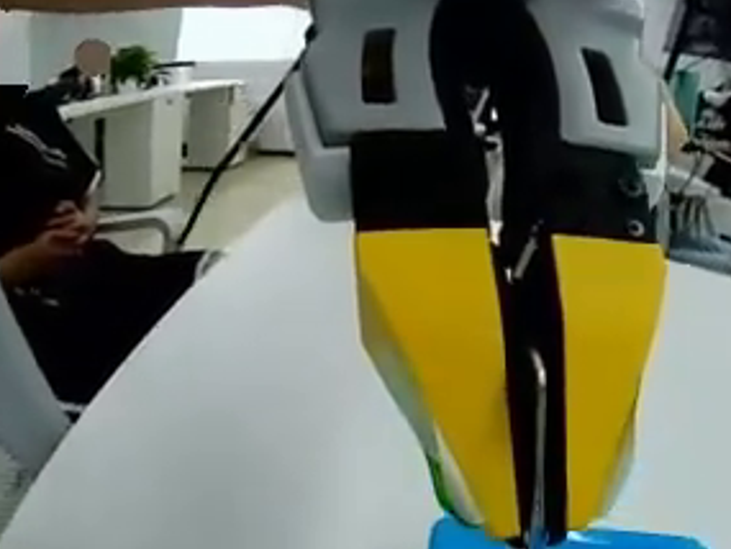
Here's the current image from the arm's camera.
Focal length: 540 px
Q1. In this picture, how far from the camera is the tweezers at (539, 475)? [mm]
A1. It's about 73 mm away.

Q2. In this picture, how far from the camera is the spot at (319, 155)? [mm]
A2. It's about 97 mm away.

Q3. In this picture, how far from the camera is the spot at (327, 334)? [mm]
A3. It's about 435 mm away.

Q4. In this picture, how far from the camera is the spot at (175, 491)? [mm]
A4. It's about 269 mm away.

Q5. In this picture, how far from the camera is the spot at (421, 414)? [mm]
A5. It's about 78 mm away.

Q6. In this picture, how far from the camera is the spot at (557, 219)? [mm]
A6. It's about 88 mm away.

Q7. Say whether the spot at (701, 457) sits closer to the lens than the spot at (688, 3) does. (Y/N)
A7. Y

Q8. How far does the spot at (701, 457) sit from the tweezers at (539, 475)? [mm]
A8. It's about 331 mm.

